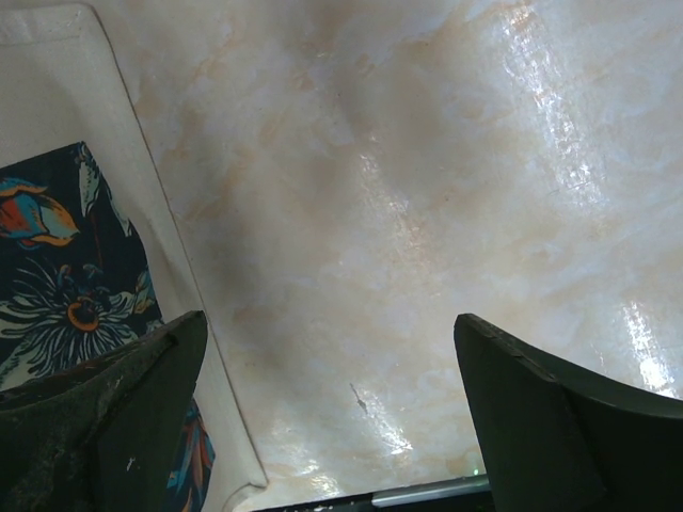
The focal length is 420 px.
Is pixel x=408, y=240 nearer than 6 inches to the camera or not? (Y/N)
N
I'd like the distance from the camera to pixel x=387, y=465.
11.8 inches
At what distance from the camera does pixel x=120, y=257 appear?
8.5 inches
